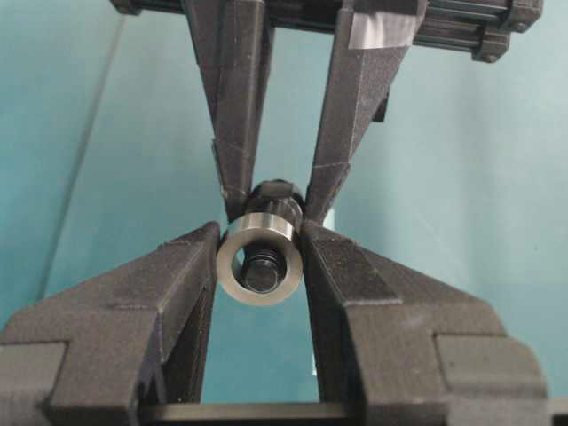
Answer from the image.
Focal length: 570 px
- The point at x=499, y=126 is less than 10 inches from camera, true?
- nope
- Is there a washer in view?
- yep
